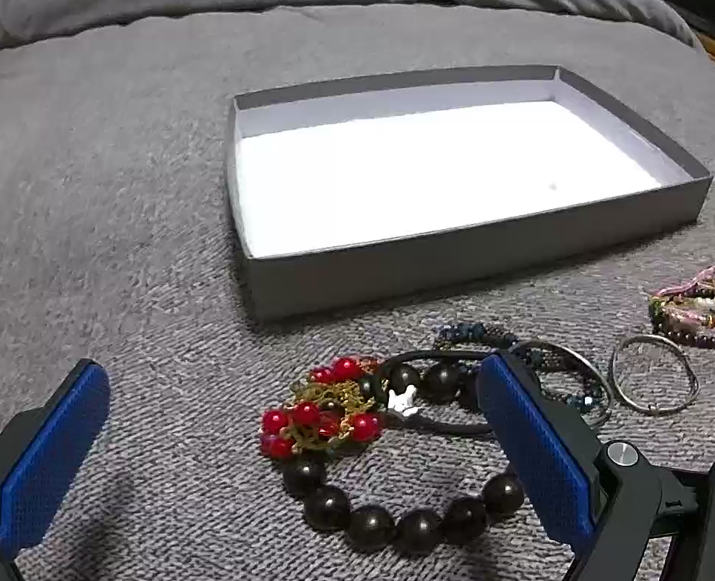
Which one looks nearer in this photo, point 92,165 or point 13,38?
point 92,165

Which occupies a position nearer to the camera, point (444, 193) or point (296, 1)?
point (444, 193)

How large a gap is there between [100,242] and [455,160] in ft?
0.76

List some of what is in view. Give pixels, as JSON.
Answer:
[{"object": "dark bead bracelet", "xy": [418, 532]}]

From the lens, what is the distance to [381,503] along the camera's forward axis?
140 mm

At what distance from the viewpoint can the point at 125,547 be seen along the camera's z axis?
4.59 inches

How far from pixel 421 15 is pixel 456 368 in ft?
2.02

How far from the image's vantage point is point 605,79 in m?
0.44

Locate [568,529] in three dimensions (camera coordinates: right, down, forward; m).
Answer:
(0.039, 0.043, 0.068)

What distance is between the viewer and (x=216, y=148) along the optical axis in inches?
12.06

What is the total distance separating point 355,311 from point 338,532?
98mm

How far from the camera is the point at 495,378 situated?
0.11 metres

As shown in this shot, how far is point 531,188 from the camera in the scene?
0.893 ft

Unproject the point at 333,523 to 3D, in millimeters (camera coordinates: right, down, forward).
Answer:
(-5, 73, 128)

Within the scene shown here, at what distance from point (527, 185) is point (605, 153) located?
0.308 ft

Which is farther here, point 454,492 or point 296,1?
point 296,1

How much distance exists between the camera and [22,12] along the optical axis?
558 mm

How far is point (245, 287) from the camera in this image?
8.38 inches
